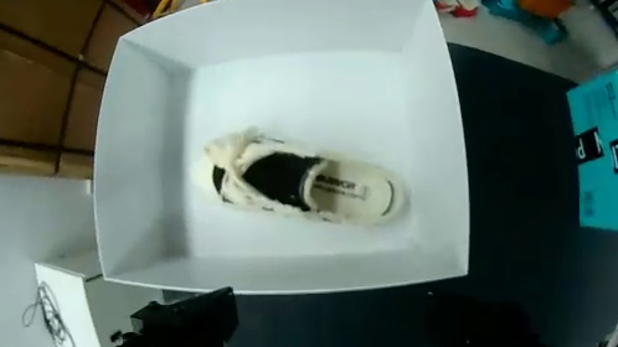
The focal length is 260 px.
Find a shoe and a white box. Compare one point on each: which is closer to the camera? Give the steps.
Shoe: at (251, 170), depth ≈ 27.9 cm
White box: at (328, 67), depth ≈ 34.0 cm
Depths: 27.9 < 34.0
Answer: shoe
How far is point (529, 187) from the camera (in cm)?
34.7
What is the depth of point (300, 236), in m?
0.344
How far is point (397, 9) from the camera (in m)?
0.236
